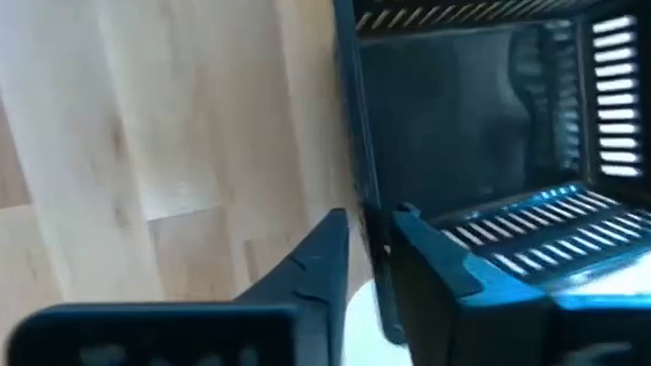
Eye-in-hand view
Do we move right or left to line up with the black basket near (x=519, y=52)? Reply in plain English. To grasp the black basket near (x=519, y=52), the jaws have to slide right.
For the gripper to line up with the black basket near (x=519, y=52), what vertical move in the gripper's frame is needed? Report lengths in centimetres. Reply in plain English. The up/down move of the end effector in its own frame that lines it up with the black basket near (x=519, y=52) is 3.6 centimetres up.
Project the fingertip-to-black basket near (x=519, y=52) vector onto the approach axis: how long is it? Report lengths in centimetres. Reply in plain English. Measured along the approach axis, the fingertips are short of the black basket near (x=519, y=52) by 14.4 centimetres.
